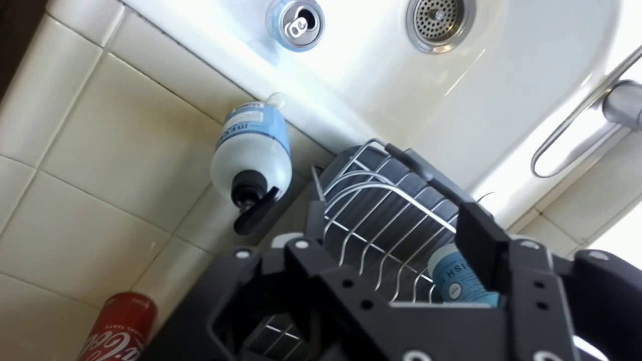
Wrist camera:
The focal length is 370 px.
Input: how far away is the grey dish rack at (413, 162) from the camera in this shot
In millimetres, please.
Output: 302 millimetres
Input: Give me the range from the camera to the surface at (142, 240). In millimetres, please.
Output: 447 millimetres
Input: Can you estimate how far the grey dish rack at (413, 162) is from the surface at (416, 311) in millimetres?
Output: 221 millimetres
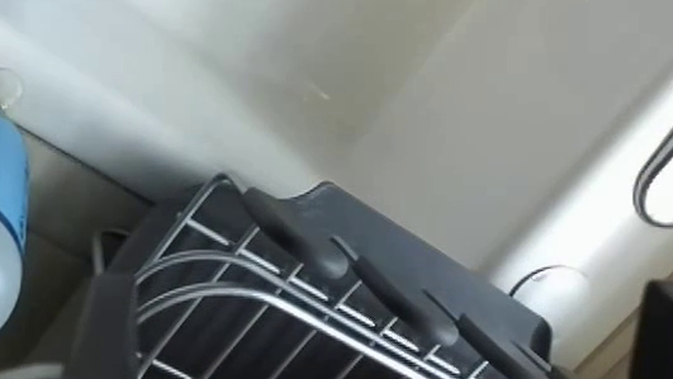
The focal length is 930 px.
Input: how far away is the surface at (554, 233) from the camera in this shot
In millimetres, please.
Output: 536 millimetres
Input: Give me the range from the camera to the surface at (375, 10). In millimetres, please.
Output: 651 millimetres
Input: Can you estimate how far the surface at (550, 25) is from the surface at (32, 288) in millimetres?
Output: 322 millimetres
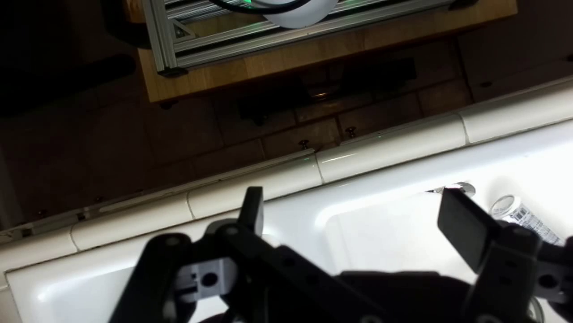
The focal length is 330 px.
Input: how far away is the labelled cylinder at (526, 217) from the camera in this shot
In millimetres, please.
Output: 534 millimetres
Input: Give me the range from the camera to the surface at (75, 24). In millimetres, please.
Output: 1362 millimetres
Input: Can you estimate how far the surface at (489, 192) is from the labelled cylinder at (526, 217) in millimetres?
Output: 64 millimetres
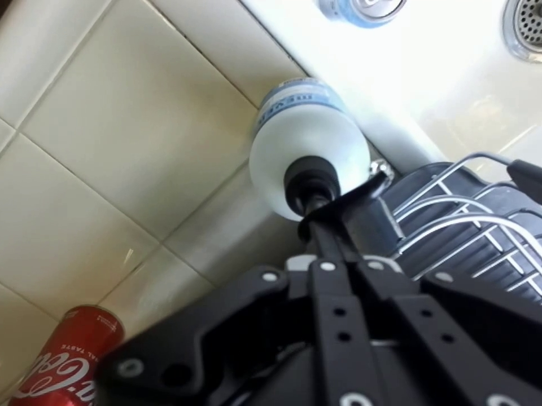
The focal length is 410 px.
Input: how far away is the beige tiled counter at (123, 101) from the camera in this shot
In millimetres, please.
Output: 323 millimetres
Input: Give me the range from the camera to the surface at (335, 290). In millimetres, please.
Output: 113 millimetres
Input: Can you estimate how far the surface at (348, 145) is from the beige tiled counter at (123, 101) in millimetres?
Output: 194 millimetres
